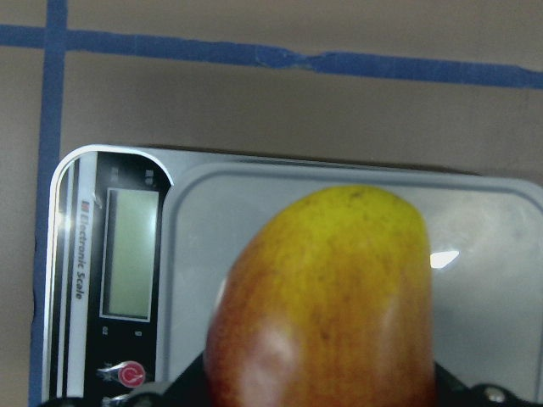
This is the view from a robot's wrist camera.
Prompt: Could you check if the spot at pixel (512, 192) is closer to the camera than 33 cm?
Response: yes

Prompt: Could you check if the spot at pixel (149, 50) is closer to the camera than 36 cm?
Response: yes

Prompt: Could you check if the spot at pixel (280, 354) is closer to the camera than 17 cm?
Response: yes

